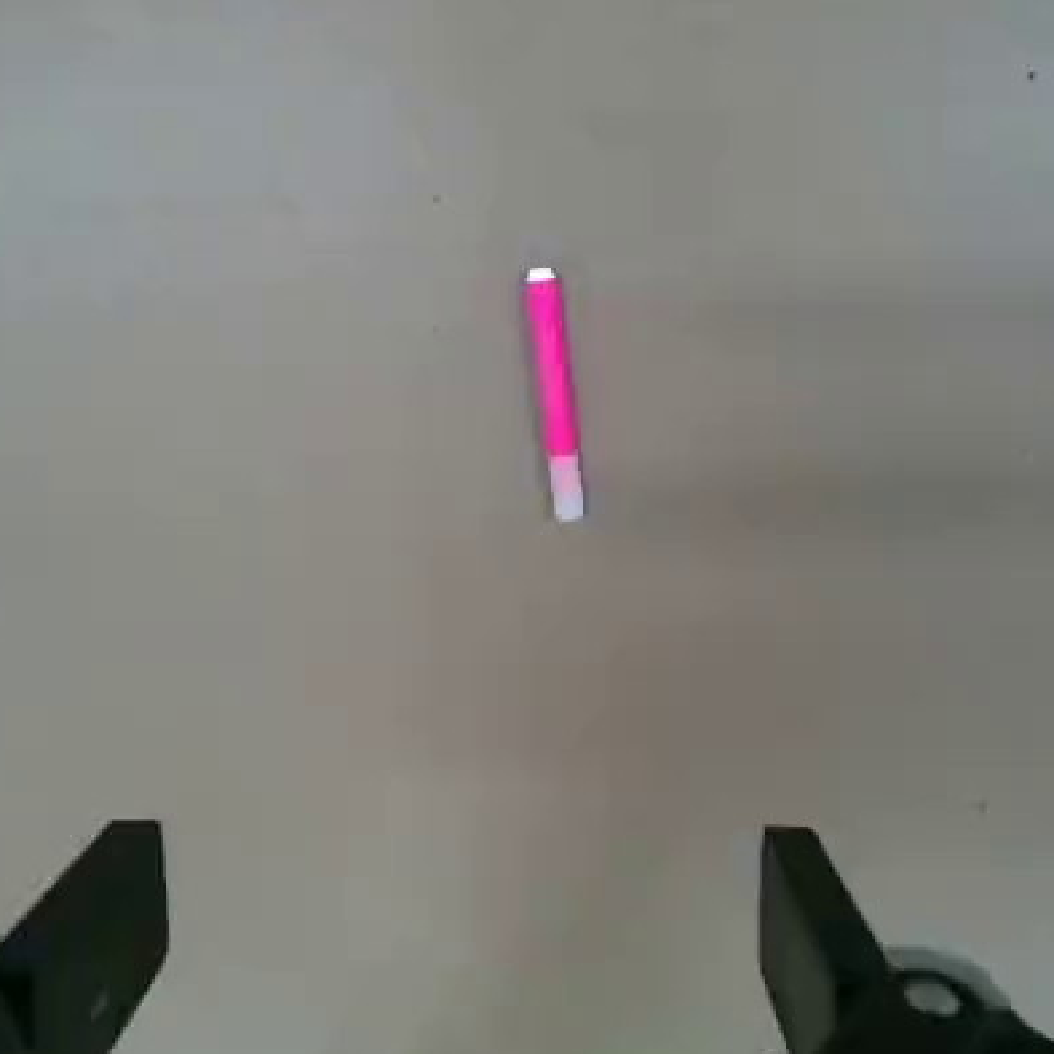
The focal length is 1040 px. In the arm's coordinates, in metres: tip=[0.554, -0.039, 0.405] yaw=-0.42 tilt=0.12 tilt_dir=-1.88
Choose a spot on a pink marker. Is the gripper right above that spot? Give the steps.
Pink marker: pixel (552, 391)
Going straight down, the gripper lands at: (510, 418)
Gap right in the picture ~ 0.023 m
Gap up in the picture ~ 0.016 m
Picture right, in the arm's axes = (cos(yaw), sin(yaw)) = (cos(-0.42), sin(-0.42)) = (0.913, -0.408)
Picture up, in the arm's axes = (-sin(yaw), cos(yaw)) = (0.408, 0.913)
Move = gap right * picture right + gap up * picture up = 0.023 * (0.913, -0.408) + 0.016 * (0.408, 0.913) = (0.028, 0.005) m
New position = tip + move = (0.554, -0.039) + (0.028, 0.005) = (0.582, -0.034) m
Length of the move = sqrt(0.028**2 + 0.005**2) = 0.028 m
Lined up (within 0.02 m)? 0.028 >= 0.02, so no
